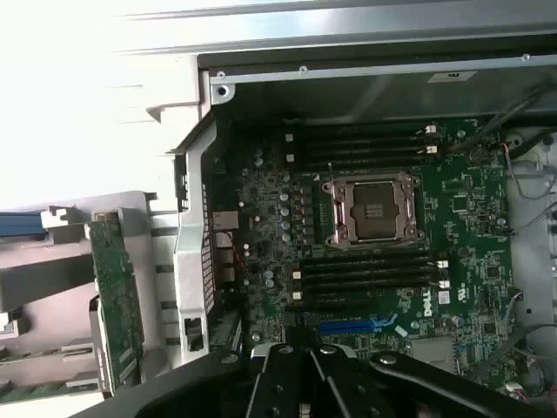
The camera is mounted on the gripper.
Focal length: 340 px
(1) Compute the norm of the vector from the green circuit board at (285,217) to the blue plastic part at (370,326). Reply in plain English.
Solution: The distance of the green circuit board at (285,217) from the blue plastic part at (370,326) is about 140 mm.
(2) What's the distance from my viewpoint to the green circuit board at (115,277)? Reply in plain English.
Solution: Measured from the camera, the green circuit board at (115,277) is 311 mm away.
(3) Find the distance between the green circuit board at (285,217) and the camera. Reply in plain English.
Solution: The green circuit board at (285,217) sits 351 mm from the camera.
